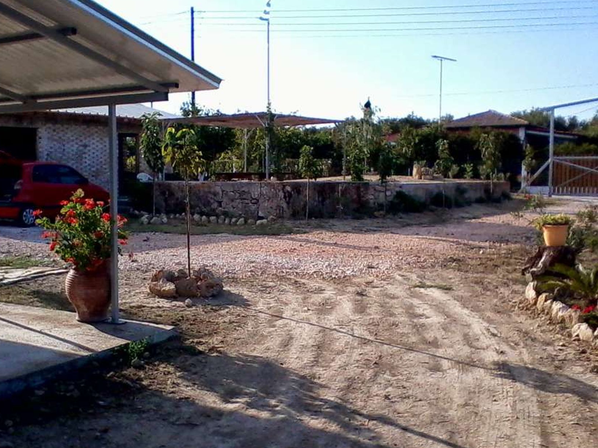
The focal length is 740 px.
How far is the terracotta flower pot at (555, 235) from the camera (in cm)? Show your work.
Endpoints: (542, 234), (568, 234)
Real span ≈ 34.4 cm
Span in the image = 568 - 542 = 26 px
Distance from the camera = focal length · real span / span in the image = 740 · 34.4 / 26 = 979.1 cm
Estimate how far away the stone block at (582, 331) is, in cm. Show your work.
Endpoints: (571, 332), (594, 332)
Real span ≈ 22.2 cm
Span in the image = 594 - 571 = 23 px
Distance from the camera = focal length · real span / span in the image = 740 · 22.2 / 23 = 714.3 cm
